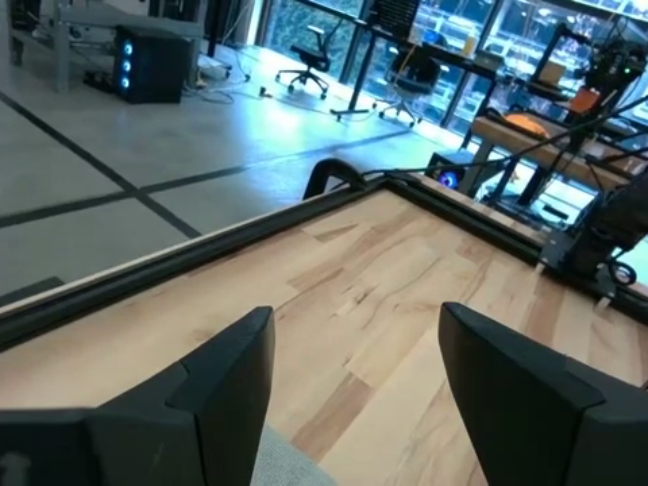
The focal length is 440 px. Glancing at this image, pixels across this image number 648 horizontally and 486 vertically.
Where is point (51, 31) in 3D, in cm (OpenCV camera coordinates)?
(-189.9, -147.3, 299.1)

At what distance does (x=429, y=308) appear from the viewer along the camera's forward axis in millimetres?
551

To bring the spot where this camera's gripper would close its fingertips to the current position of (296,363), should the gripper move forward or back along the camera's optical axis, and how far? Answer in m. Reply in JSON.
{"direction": "forward", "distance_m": 0.292}

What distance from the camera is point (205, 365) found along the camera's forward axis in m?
0.071

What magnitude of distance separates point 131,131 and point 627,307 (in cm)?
277.7

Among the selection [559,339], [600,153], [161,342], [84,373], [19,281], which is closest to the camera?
[84,373]

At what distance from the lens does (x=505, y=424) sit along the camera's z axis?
0.248ft

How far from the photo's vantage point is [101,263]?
164.4cm

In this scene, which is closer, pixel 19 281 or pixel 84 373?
pixel 84 373

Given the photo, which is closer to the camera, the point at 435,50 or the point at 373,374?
the point at 373,374

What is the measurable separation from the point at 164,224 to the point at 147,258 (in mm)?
1638

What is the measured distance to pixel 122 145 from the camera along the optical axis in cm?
254.0

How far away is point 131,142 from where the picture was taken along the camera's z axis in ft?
8.563

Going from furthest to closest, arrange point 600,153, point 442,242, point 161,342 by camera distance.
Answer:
point 600,153
point 442,242
point 161,342

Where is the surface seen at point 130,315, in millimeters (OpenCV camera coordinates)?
(-174, 65, 387)

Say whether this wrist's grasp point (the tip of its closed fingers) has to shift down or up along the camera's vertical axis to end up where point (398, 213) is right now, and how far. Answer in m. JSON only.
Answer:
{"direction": "up", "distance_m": 0.071}

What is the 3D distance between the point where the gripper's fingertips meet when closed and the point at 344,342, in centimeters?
34.8

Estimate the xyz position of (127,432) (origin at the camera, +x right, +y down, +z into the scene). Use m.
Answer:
(-0.019, 0.018, 0.040)

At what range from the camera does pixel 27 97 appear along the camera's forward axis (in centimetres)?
271.5

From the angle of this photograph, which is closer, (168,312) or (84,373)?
(84,373)

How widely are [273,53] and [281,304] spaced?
550.8cm

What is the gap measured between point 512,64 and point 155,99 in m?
3.018

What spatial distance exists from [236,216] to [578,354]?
1.847 metres

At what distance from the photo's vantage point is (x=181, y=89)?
331.6cm

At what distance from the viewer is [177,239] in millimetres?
1906

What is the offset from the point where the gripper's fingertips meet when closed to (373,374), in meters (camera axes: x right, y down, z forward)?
(0.039, 0.107, 0.311)

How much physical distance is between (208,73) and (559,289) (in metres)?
4.056
